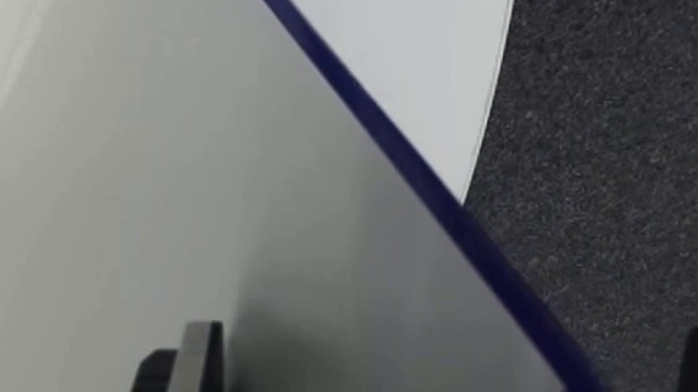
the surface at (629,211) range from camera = 123 centimeters
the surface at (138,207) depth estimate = 18 centimeters
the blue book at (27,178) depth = 23 centimeters
